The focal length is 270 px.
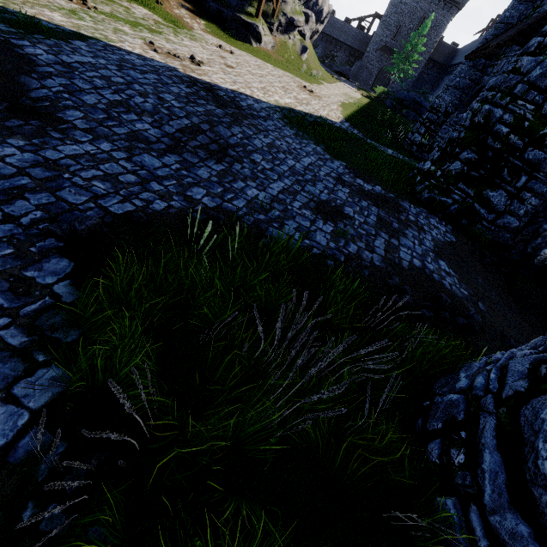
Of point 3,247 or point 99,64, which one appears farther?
point 99,64

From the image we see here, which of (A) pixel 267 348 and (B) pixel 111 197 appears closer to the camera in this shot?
(A) pixel 267 348

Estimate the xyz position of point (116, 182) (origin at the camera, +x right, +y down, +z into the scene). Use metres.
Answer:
(-2.45, -1.42, 4.28)

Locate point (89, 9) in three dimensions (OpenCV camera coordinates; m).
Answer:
(-6.93, -9.96, 10.33)

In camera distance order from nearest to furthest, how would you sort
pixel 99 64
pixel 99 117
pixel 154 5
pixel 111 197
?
pixel 111 197 → pixel 99 117 → pixel 99 64 → pixel 154 5

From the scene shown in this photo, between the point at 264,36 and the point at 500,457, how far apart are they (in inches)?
1104

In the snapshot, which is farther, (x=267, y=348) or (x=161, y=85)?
(x=161, y=85)

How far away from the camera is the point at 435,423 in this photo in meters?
3.09

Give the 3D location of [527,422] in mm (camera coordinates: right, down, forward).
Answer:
(2118, 1242, 2295)

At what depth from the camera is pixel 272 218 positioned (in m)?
5.43

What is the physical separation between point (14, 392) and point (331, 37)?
67765mm

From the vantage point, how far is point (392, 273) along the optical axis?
564 cm

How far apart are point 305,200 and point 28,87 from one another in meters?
5.80

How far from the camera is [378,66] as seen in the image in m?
48.7

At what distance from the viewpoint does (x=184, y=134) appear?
642 cm

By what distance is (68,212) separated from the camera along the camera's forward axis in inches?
137

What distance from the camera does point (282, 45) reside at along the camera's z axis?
23.9m

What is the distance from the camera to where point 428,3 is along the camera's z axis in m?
42.6

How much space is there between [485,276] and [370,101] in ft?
98.8

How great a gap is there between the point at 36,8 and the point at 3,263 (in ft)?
33.3

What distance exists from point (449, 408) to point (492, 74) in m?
16.4

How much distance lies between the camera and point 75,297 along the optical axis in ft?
9.30

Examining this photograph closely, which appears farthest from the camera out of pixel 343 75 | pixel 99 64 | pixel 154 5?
pixel 343 75
